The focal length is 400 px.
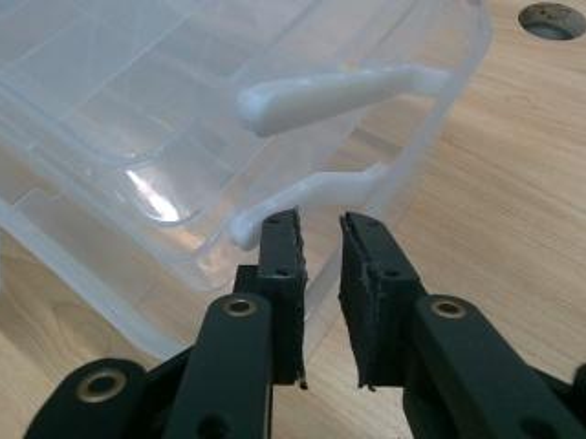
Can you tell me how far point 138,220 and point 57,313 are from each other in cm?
6.7

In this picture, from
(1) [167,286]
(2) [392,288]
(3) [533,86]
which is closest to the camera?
(2) [392,288]

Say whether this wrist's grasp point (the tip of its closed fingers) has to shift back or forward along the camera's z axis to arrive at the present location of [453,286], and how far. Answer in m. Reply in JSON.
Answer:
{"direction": "forward", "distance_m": 0.097}

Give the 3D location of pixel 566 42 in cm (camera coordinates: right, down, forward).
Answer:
(20.7, -13.4, 30.4)

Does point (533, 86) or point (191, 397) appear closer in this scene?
point (191, 397)

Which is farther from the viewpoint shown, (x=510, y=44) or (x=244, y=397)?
(x=510, y=44)

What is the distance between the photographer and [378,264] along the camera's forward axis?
0.270 ft

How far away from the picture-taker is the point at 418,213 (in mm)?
234

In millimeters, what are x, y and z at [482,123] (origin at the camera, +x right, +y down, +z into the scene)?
(126, -64, 267)

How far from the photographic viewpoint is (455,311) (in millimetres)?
73

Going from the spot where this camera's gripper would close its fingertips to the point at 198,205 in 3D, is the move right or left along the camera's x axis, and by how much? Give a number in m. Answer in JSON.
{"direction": "left", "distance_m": 0.063}

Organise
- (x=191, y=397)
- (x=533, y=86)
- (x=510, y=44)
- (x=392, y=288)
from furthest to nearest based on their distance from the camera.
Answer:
(x=510, y=44) → (x=533, y=86) → (x=392, y=288) → (x=191, y=397)

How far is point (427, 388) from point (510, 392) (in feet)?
0.061

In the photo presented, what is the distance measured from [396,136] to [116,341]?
0.674 feet

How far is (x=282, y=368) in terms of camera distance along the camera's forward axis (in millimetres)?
82

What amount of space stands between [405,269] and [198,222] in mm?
174

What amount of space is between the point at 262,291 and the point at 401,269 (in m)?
0.028

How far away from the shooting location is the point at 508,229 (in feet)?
0.739

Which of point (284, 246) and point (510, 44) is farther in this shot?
point (510, 44)

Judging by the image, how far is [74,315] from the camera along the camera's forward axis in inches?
8.40

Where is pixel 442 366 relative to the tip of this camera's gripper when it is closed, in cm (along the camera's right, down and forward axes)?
(1.7, 1.4, -5.1)

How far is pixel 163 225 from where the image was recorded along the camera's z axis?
233 mm

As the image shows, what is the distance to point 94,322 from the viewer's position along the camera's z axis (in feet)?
0.692

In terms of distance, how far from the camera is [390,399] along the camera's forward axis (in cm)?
18.3

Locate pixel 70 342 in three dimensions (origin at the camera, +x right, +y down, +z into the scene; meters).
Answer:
(-0.118, 0.065, 0.206)

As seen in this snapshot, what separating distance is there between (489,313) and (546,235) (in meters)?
0.060

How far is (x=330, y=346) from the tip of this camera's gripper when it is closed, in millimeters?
102
